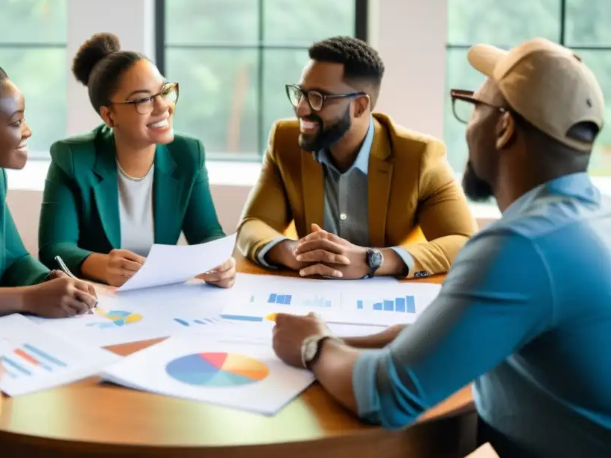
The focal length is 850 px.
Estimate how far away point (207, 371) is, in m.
1.438
